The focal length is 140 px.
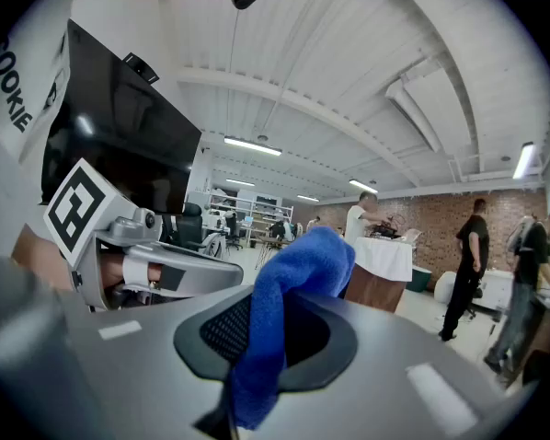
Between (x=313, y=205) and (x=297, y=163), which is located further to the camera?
(x=313, y=205)

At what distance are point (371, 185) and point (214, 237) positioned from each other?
424.4 cm

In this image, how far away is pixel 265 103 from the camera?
1872mm

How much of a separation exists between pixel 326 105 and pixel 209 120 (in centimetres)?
228.5

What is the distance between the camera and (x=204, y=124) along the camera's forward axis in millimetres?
2501

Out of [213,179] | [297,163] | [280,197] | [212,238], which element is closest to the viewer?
[212,238]

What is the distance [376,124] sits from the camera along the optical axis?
1.761 m

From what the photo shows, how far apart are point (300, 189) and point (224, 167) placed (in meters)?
2.837

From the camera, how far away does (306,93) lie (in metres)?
1.552

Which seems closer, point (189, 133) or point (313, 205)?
point (189, 133)

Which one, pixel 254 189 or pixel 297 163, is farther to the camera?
pixel 254 189

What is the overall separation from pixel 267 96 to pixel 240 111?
0.821m

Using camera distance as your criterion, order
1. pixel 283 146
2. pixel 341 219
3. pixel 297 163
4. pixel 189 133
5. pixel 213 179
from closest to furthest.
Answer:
pixel 189 133
pixel 283 146
pixel 297 163
pixel 213 179
pixel 341 219

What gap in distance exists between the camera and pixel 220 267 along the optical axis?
0.353ft

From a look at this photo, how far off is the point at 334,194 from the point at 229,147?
4.196 metres

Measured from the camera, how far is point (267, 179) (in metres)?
4.719

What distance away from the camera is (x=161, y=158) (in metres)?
0.671

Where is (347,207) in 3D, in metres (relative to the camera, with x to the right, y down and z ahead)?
(3.213, -0.547, 5.788)

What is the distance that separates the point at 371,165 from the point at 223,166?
4.378 m

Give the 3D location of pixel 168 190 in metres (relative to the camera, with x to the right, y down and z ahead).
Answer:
(-0.719, -0.203, 0.786)

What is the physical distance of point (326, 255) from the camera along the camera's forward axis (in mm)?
91

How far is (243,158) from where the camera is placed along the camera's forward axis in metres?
4.102

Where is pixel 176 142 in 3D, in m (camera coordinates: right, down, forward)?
(-0.675, -0.535, 0.749)
